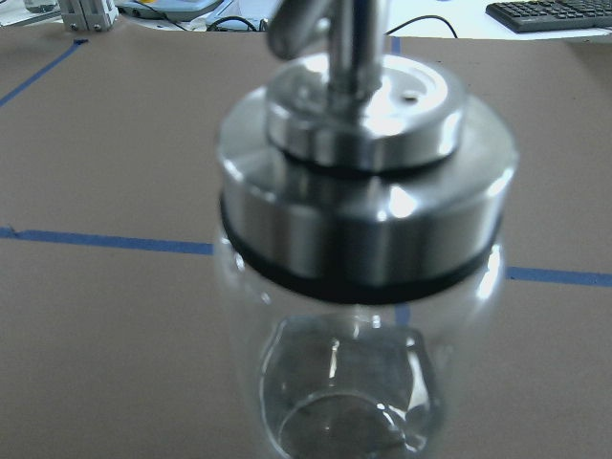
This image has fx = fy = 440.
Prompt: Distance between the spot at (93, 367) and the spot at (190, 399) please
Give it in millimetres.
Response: 56 millimetres

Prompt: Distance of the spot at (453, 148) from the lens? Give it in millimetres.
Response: 72 millimetres

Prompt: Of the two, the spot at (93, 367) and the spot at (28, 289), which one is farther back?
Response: the spot at (28, 289)

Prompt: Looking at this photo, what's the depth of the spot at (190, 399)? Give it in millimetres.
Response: 214 millimetres

